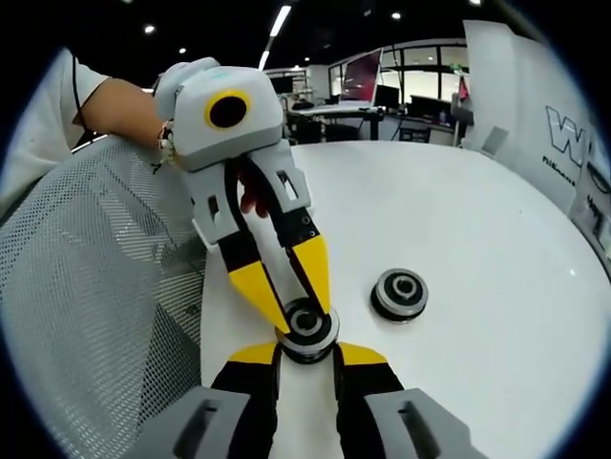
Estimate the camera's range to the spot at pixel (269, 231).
I'd estimate 22.6 centimetres.

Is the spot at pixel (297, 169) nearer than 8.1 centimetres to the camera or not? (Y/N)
N

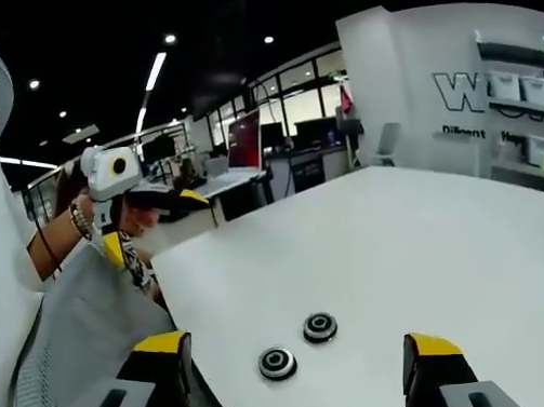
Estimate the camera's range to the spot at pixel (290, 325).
I'd estimate 28.4 centimetres.

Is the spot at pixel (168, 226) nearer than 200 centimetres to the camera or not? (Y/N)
N

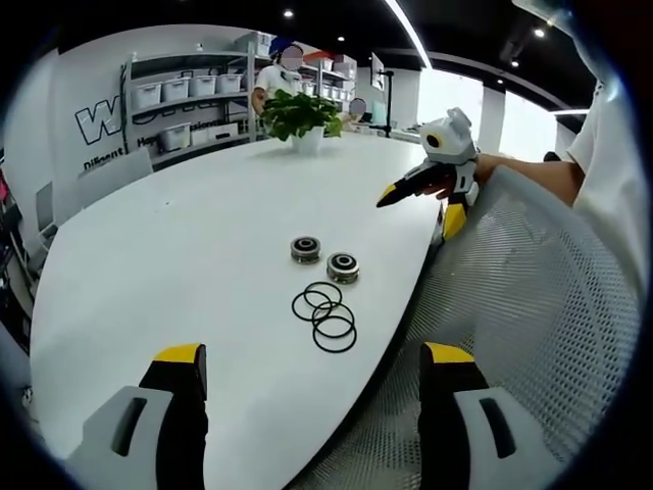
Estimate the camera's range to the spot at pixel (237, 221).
I'd estimate 38.2 centimetres.

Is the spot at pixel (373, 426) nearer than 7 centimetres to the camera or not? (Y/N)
N

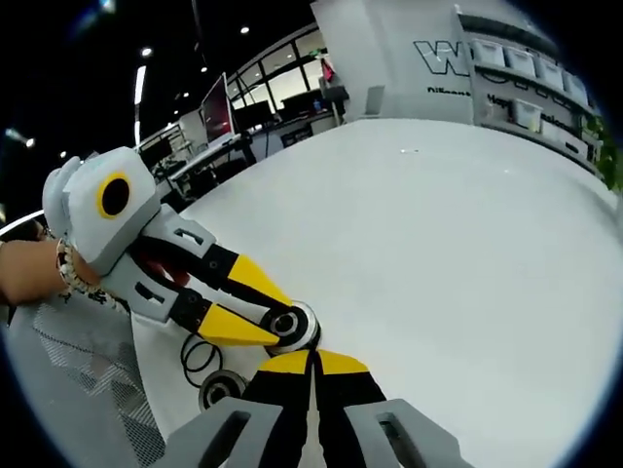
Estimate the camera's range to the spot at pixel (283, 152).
I'd estimate 64.3 centimetres.

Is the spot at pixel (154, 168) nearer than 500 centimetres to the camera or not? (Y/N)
Y

